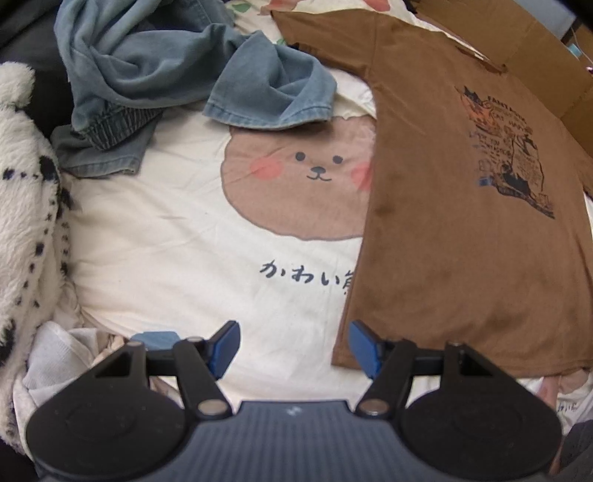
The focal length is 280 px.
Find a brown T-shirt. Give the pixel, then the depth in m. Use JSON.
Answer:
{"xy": [455, 208], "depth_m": 0.286}

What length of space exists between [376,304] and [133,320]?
23.9 cm

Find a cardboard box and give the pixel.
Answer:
[533, 55]

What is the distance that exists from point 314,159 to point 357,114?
0.101 meters

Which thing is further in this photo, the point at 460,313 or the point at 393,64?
the point at 393,64

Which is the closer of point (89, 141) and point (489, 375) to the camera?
point (489, 375)

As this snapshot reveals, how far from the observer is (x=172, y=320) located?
0.769 feet

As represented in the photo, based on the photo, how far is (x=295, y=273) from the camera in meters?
0.258

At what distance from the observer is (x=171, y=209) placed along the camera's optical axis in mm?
259

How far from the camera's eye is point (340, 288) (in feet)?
0.864

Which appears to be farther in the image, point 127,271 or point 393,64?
point 393,64

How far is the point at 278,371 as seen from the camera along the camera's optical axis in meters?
0.235

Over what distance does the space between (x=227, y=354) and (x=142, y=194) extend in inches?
9.17

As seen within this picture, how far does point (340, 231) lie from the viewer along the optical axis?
0.274m

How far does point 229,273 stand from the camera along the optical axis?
25.1cm

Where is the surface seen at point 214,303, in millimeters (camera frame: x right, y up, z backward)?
(-77, -39, -243)

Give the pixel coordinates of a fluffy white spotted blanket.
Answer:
(26, 208)

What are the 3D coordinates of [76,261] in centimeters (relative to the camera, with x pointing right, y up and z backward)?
(-24.1, 0.0, -22.6)

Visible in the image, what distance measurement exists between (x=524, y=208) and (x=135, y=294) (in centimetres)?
51.4

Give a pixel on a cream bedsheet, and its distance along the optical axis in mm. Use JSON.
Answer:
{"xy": [178, 260], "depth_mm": 249}

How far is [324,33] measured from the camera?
1.099 ft
